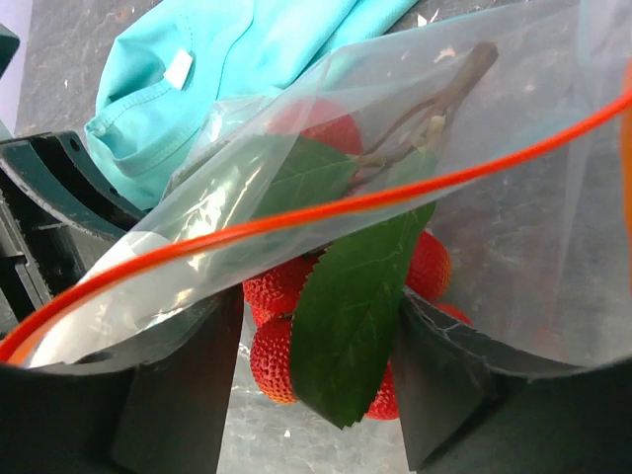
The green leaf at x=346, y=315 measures 2.9 cm across.
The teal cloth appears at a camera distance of 24.4 cm.
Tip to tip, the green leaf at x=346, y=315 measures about 5.7 cm.
